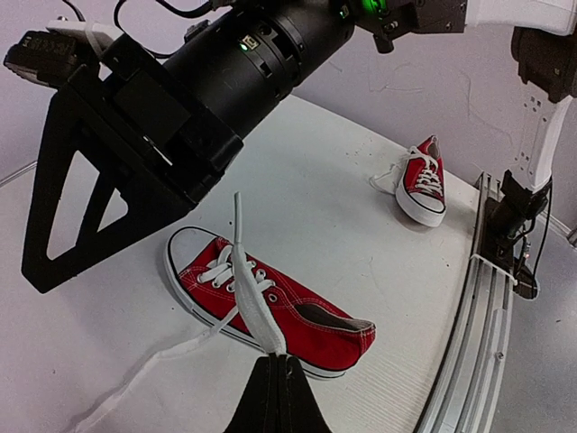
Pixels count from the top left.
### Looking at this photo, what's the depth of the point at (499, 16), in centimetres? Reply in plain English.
From the viewpoint of this photo, the point at (499, 16) is 14.7 centimetres away.

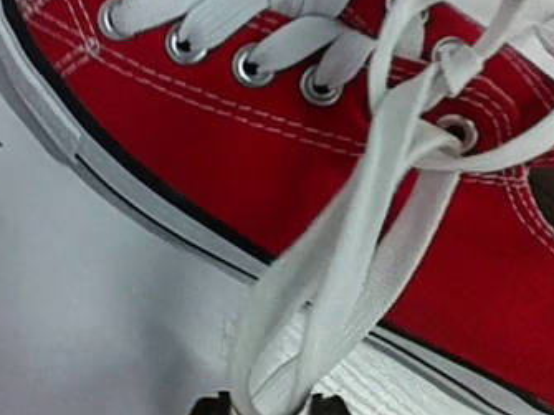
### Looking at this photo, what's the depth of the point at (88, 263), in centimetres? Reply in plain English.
From the viewpoint of this photo, the point at (88, 263) is 14.0 centimetres away.

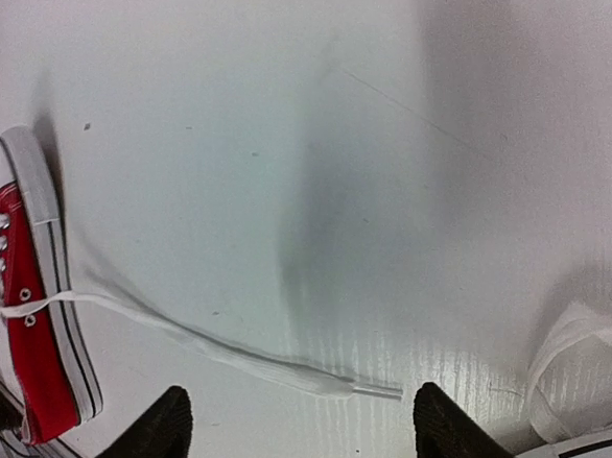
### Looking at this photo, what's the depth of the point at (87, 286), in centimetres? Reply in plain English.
From the viewpoint of this photo, the point at (87, 286) is 22.5 centimetres away.

